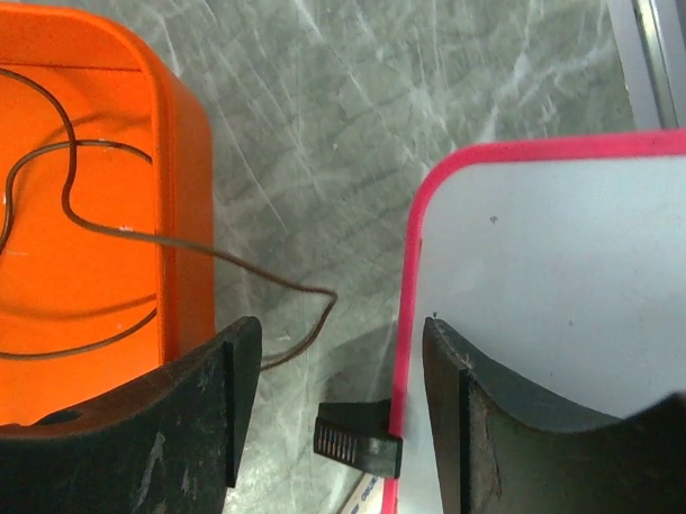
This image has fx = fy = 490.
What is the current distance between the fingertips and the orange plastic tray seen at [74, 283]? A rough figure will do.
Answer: 96 mm
